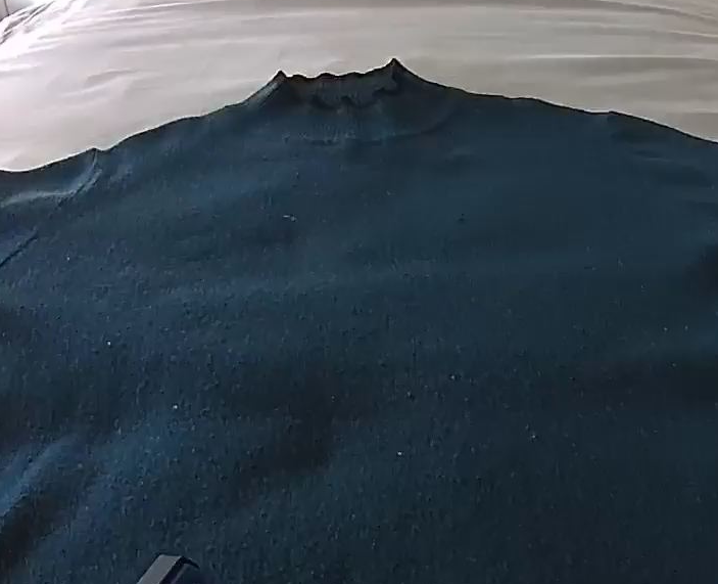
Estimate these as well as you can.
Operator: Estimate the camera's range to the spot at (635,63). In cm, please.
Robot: 52.1 cm.
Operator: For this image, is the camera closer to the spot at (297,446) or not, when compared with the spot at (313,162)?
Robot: Yes.
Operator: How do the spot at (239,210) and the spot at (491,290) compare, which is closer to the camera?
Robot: The spot at (491,290).
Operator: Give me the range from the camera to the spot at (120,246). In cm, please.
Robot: 34.4 cm.
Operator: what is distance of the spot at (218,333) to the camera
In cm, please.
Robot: 28.8 cm.
